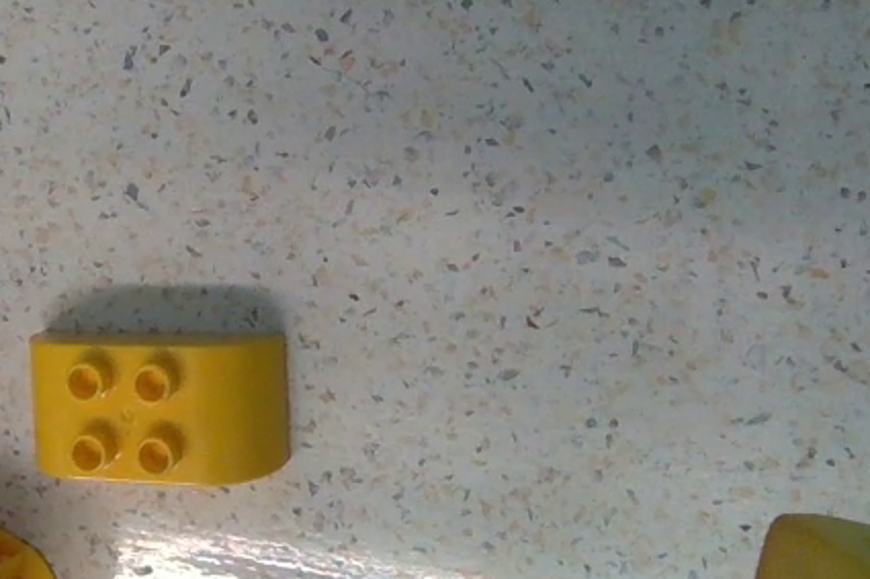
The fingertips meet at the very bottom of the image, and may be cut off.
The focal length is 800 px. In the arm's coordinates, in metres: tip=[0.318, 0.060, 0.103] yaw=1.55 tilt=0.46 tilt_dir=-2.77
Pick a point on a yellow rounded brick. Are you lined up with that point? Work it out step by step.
Yellow rounded brick: pixel (162, 410)
Spot straight below the gripper: (429, 398)
Gap right in the image ≈ -0.057 m
Gap up in the image ≈ -0.001 m
Image right, in the arm's axes = (cos(yaw), sin(yaw)) = (cos(1.55), sin(1.55)) = (0.021, 1.000)
Image up, in the arm's axes = (-sin(yaw), cos(yaw)) = (-1.000, 0.021)
Move = gap right × image right + gap up × image up = -0.057 × (0.021, 1.000) + (-0.001) × (-1.000, 0.021) = (0.000, -0.057) m
Target = tip + move = (0.318, 0.060) + (0.000, -0.057) = (0.318, 0.003) m
Distance to move = √(0.000² + (-0.057)²) = 0.057 m
Lined up (within 0.02 m)? 0.057 ≥ 0.02, so no
